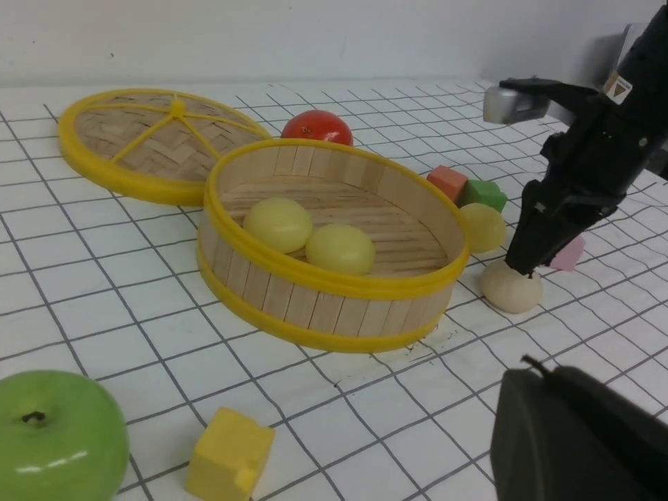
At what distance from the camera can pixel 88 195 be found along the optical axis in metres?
0.545

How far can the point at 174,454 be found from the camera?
35.8 centimetres

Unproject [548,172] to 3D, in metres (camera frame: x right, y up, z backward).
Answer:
(0.155, 0.057, -0.468)

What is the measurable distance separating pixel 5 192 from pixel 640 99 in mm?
488

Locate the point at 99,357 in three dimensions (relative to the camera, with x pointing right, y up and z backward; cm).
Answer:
(-15.2, -6.9, -40.0)

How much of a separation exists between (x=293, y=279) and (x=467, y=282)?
22.0 centimetres

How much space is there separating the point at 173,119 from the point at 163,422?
13.88 inches

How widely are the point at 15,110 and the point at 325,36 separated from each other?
443 mm

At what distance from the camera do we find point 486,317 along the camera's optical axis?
550mm

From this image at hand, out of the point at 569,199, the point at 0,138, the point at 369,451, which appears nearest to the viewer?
the point at 369,451

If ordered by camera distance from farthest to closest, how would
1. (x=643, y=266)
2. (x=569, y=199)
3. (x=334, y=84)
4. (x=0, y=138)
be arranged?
(x=334, y=84), (x=643, y=266), (x=0, y=138), (x=569, y=199)

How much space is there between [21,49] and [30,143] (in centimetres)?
14.8

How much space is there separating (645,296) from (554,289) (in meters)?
0.107

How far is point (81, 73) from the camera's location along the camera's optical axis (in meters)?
0.723

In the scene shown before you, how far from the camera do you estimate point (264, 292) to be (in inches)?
17.46

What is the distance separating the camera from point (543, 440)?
0.094 m

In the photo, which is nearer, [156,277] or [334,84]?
[156,277]

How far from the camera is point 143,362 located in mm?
406

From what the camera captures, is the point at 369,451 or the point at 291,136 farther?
the point at 291,136

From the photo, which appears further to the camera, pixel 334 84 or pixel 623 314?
pixel 334 84

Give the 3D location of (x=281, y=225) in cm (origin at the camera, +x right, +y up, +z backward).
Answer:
(-3.9, 1.8, -46.7)

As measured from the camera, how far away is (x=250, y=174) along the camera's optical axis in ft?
1.835

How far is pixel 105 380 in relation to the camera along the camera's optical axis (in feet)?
1.266
